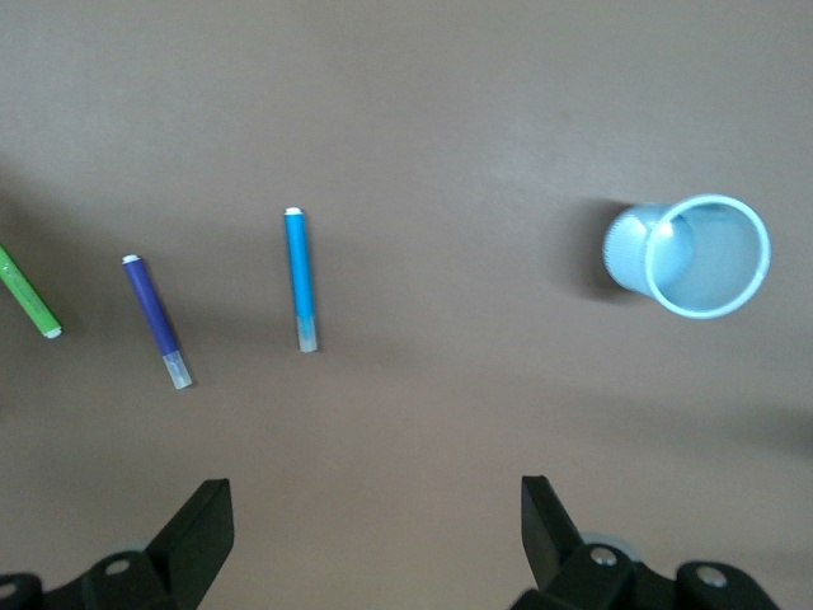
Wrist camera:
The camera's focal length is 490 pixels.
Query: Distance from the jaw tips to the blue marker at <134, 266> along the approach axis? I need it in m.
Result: That'd be 0.289 meters.
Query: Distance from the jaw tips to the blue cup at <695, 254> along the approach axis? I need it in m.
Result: That'd be 0.277 meters.
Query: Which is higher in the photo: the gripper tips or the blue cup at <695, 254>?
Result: The blue cup at <695, 254> is higher in the photo.
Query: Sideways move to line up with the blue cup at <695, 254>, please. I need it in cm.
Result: Should be 26.7 centimeters right.
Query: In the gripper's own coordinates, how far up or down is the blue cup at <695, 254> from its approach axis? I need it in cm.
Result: Shift 7.4 centimeters up.
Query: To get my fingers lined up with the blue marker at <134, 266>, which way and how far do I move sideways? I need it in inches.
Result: 9.3 inches left, approximately.
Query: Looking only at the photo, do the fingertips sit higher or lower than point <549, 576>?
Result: The fingertips are higher in the photo.
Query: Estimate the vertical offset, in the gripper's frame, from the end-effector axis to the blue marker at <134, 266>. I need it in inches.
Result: Go 2.5 inches up.
